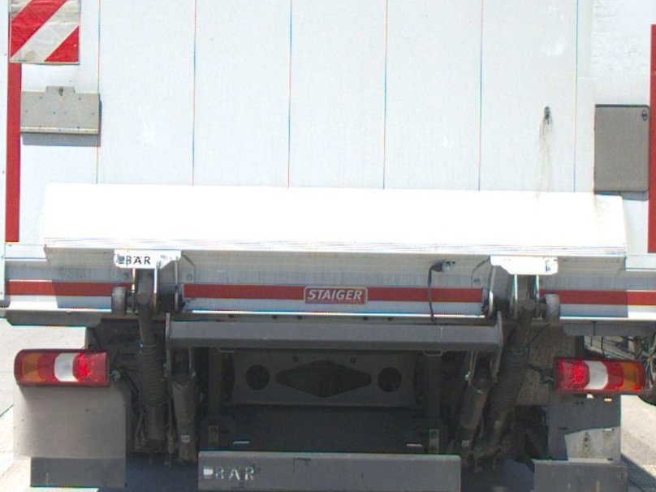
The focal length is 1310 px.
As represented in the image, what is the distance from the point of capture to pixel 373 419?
5.35 m

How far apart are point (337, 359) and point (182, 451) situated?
711 millimetres

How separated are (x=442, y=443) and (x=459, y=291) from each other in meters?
0.79

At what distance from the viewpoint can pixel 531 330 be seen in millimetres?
5574

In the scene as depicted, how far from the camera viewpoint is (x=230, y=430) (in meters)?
5.26

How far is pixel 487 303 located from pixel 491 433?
681 mm

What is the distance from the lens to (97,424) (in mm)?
4941

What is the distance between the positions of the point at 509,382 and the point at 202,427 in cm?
157

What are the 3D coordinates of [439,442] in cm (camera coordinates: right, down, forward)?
(43, 73, 517)

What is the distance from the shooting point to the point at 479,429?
5.08 meters

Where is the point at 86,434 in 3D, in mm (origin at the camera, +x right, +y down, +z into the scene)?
(-921, 685, 4989)

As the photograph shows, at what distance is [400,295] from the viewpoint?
4781 mm

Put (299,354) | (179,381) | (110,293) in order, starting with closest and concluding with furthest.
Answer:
(110,293)
(299,354)
(179,381)

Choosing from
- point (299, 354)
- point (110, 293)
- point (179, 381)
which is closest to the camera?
point (110, 293)

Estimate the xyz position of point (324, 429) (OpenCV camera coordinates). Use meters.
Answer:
(-0.02, 0.72, 5.40)

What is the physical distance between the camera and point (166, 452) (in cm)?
504

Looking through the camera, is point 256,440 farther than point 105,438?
Yes

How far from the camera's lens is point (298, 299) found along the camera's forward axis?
4798 mm

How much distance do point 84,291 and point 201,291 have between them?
43cm

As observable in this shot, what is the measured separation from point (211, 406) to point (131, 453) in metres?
0.45

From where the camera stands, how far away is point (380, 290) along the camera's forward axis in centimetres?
478

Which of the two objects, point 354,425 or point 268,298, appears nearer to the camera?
point 268,298

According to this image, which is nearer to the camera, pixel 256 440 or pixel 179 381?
pixel 256 440
